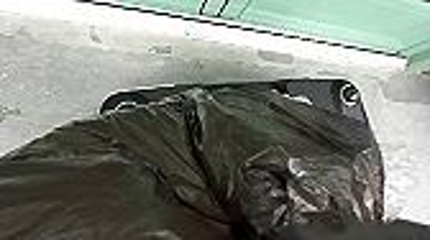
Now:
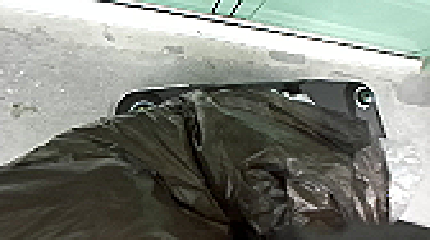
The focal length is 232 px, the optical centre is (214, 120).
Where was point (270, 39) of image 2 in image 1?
[258, 39]
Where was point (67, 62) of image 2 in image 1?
[52, 64]
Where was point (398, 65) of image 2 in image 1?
[384, 63]
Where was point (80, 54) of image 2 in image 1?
[65, 56]
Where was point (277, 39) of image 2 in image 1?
[266, 39]
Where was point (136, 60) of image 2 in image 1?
[124, 60]
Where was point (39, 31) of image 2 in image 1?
[23, 34]
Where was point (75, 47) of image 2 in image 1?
[60, 49]
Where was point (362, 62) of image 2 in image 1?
[349, 61]
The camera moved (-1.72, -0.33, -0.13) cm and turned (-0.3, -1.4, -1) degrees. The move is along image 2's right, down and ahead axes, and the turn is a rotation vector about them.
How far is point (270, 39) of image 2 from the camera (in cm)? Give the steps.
In image 1: (258, 39)
Lens distortion: small
Corrected for the turn = (258, 39) rotated by (0.3, 1.4, 1) degrees = (265, 38)
Disparity in x = 265 - 270 = -5 px, too small to triangulate
Depth by eye ≈ 89.2 cm
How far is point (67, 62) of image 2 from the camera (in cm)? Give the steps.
In image 1: (52, 64)
Lens distortion: small
Corrected for the turn = (52, 64) rotated by (0.3, 1.4, 1) degrees = (61, 61)
Disparity in x = 61 - 67 = -6 px, too small to triangulate
Depth by eye ≈ 69.7 cm
